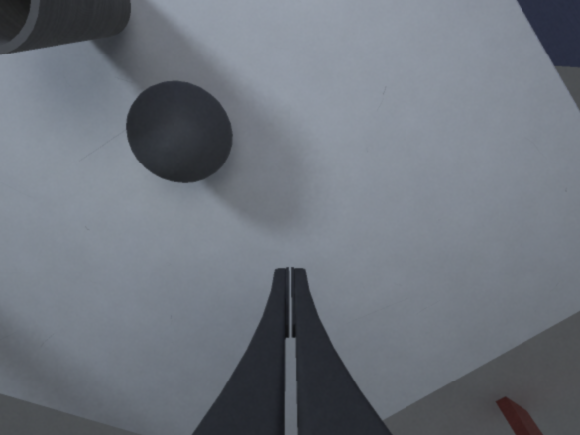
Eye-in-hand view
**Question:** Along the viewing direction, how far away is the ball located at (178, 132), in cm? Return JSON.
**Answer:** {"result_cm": 18.2}

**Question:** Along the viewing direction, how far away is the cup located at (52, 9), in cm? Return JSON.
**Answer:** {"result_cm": 12.7}

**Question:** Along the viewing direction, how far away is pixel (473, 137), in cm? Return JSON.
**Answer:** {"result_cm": 26.1}

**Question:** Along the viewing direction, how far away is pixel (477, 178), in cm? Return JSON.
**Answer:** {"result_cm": 28.3}

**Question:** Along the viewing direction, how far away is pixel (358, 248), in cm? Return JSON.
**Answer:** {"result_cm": 32.3}

